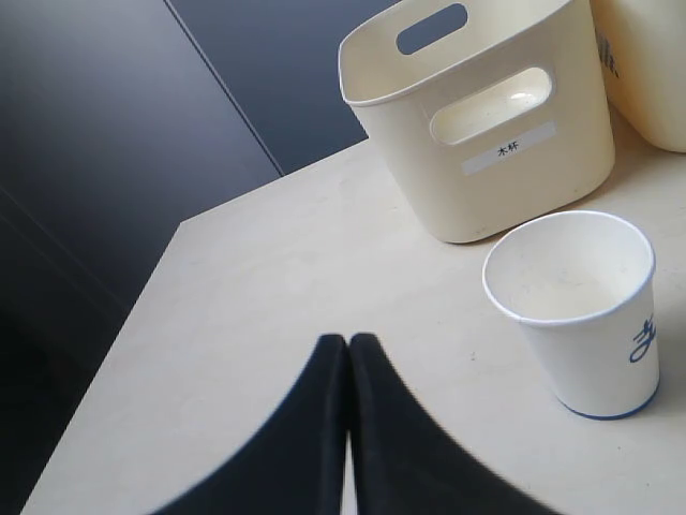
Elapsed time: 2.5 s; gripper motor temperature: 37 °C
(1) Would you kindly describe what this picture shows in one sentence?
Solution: A dark gripper points over a pale tabletop with a white cup on the right and cream-coloured plastic bins behind it.
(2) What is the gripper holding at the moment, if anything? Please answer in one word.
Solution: Nothing
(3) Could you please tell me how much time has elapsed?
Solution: The elapsed time is 2.5 s.
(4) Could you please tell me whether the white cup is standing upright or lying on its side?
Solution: Standing upright
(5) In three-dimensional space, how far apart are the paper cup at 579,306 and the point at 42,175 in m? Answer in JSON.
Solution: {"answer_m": 1.226}
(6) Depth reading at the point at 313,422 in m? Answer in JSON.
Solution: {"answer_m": 0.079}
